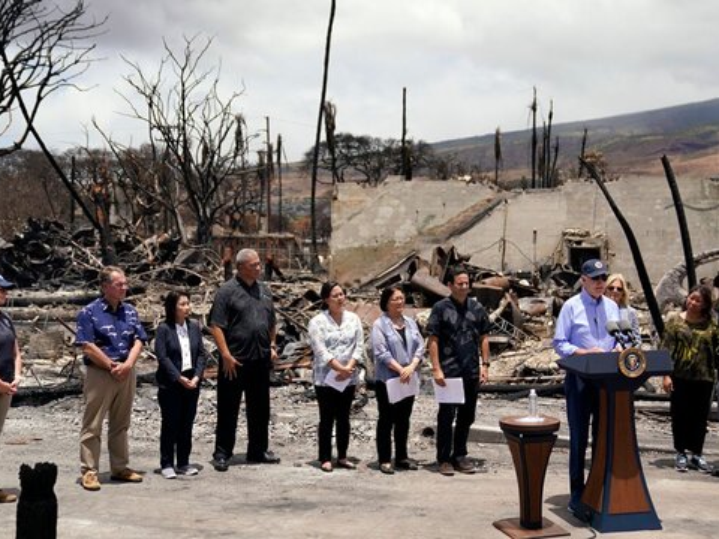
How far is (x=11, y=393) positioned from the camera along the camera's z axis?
663cm

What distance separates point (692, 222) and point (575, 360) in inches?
806

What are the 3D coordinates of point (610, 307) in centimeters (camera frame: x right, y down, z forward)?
(182, 28, 680)

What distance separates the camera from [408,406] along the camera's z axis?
7982 mm

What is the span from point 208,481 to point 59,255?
19.0m

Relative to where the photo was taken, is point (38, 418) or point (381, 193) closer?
point (38, 418)

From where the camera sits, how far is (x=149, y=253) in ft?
83.5

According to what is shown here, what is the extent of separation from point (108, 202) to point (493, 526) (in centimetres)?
2389

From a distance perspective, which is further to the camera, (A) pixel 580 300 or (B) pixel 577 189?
(B) pixel 577 189

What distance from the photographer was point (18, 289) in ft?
79.0

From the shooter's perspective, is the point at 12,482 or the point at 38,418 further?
the point at 38,418

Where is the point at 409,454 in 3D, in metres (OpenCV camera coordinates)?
(0.47, 1.73, 8.78)

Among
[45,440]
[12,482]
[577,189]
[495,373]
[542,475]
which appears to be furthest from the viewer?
[577,189]

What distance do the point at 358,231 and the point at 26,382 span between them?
629 inches

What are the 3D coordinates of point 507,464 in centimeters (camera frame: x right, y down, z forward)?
(132, 175, 841)

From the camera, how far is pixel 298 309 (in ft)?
55.7

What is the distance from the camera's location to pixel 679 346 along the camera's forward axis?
8.06 metres

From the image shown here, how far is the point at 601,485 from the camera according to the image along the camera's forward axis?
20.5 feet

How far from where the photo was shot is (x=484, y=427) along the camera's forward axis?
9417 mm

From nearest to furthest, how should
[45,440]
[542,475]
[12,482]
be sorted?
[542,475] → [12,482] → [45,440]

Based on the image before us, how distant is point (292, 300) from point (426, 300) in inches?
104

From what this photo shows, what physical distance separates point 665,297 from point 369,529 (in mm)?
13882

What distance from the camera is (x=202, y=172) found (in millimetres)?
37866
